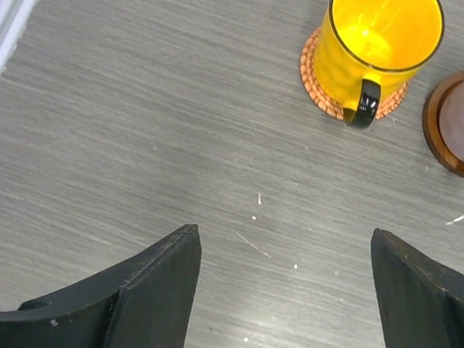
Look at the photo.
The sideways correction needed to align the end effector with the brown coaster @ [317, 94] is 26 millimetres right.
Horizontally, the bright yellow cup is offset from the gripper to the right.
